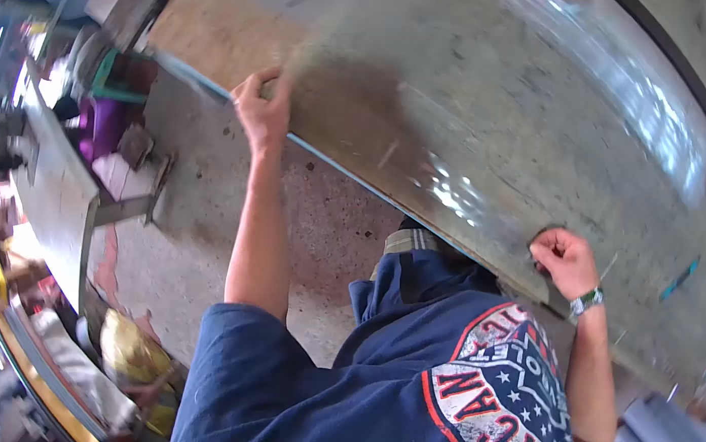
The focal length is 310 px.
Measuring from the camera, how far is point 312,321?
1.44 m

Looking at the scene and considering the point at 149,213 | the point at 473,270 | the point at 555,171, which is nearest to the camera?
the point at 555,171

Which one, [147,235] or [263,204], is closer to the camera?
[263,204]

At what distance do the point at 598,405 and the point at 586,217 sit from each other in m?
0.30

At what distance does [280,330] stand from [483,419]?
0.23m

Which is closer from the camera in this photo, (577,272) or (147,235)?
(577,272)

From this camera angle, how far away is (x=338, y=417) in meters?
0.19

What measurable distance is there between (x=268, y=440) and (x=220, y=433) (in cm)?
3.3

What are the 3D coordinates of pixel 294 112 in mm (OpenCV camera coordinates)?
(-91, -163, 447)

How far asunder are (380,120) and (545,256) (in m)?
0.31

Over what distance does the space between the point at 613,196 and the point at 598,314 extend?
223 millimetres

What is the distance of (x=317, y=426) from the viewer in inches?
7.10

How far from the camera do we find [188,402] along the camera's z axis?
0.18m

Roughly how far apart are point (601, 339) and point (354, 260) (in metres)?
1.09

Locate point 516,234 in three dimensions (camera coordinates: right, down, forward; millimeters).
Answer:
(246, 21, 427)

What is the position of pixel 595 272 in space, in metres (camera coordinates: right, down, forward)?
(0.331, 0.074, 0.329)

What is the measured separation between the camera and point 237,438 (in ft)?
0.51

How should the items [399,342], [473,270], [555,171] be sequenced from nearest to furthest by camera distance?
[399,342]
[555,171]
[473,270]

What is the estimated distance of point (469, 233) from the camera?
0.44m

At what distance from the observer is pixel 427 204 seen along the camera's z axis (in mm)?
440

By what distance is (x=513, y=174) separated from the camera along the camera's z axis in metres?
0.41

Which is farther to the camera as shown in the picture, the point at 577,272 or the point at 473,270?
the point at 473,270

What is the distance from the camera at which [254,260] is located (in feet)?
1.25
